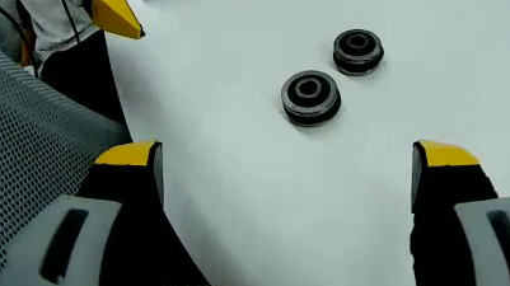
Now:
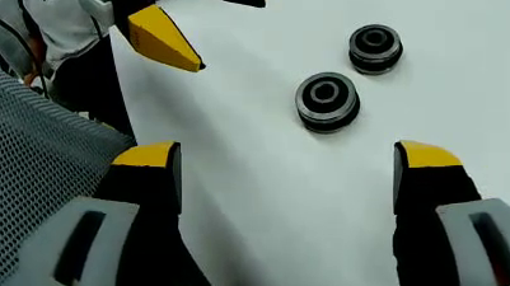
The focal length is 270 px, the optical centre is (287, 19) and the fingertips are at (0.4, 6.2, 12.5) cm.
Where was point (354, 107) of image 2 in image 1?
[335, 103]
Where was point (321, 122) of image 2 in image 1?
[304, 116]
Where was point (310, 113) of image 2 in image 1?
[295, 107]
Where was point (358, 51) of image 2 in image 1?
[341, 52]
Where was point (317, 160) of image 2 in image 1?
[301, 153]
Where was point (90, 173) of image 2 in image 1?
[83, 158]
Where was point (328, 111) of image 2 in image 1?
[311, 105]
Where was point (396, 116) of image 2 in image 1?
[377, 113]
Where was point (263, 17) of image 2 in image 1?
[248, 15]
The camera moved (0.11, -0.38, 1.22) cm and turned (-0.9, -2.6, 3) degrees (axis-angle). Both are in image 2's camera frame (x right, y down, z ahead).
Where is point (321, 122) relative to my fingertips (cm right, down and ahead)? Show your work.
Same point in image 1: (304, 116)
Lens distortion: too large to triangulate
Depth by eye ≈ 16.1 cm
Right of the camera ≈ 2.1 cm
Down from the camera ≈ 6.5 cm
Offset = (right, down, depth) − fingertips = (2.1, 6.5, 16.1) − (0.4, 6.2, 12.5) = (1.7, 0.3, 3.6) cm
If I closed now, would that point be between the fingertips? no
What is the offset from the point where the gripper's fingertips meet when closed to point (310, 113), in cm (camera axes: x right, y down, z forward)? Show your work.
Same point in image 1: (295, 107)
Lens distortion: too large to triangulate
Depth by eye ≈ 16.5 cm
Right of the camera ≈ 1.5 cm
Down from the camera ≈ 6.0 cm
Offset = (right, down, depth) − fingertips = (1.5, 6.0, 16.5) − (0.4, 6.2, 12.5) = (1.1, -0.2, 4.0) cm
If I closed now, would that point be between the fingertips? no
